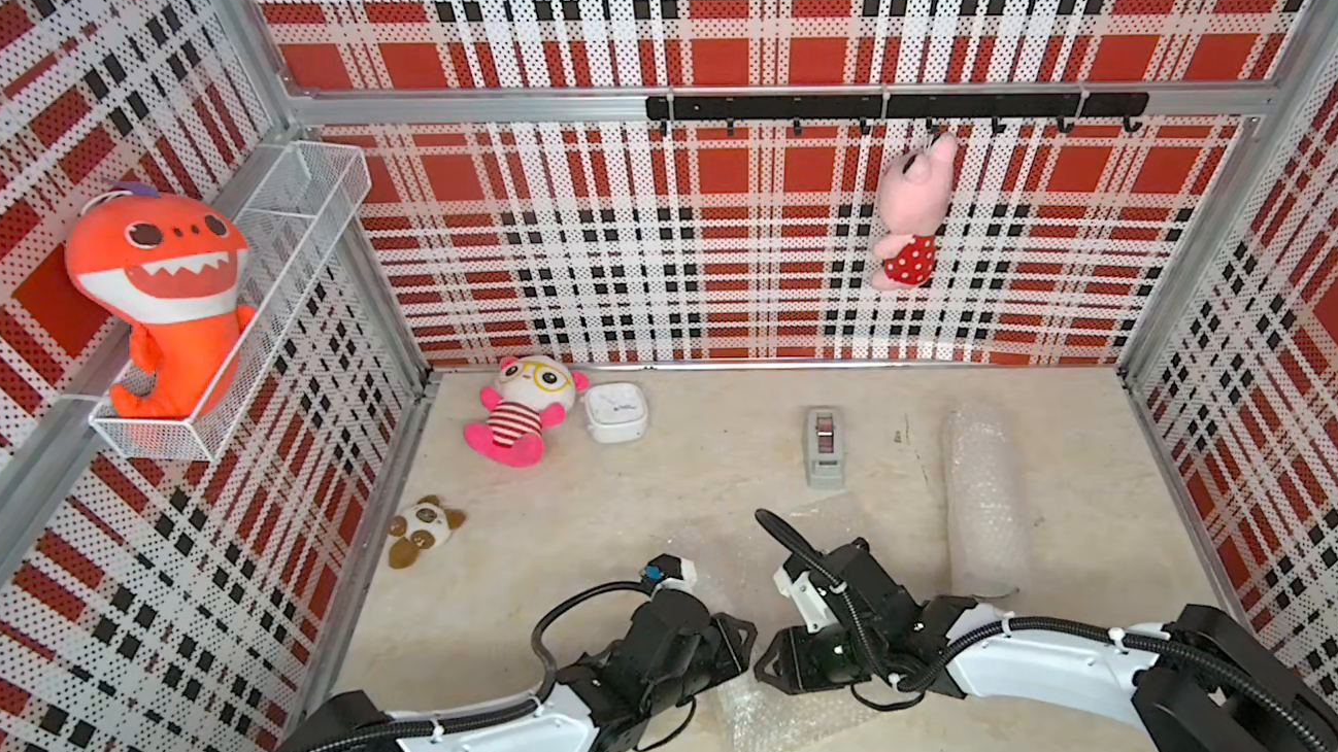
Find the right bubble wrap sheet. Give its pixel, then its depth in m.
(988, 533), 0.936 m
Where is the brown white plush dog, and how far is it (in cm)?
(426, 524), 101.1 cm
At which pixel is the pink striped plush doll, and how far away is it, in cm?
(531, 395), 111.8 cm
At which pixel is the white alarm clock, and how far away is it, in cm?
(617, 409), 114.1 cm
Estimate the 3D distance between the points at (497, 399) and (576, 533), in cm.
24.2
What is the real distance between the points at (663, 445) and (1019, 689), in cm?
68.6
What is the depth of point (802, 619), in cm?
79.5
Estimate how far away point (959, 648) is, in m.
0.604
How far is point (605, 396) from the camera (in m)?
1.157
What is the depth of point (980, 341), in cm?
126.5
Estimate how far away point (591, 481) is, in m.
1.107
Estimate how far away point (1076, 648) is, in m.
0.538
